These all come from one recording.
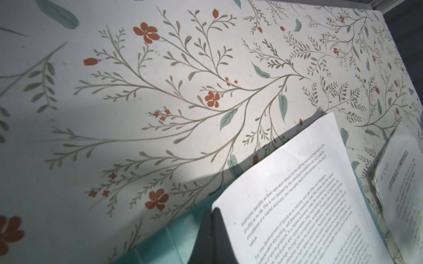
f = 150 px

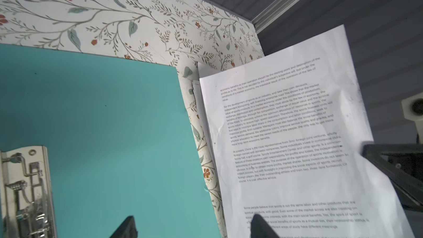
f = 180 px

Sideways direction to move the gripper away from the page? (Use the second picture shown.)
left
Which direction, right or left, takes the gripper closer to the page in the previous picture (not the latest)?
right
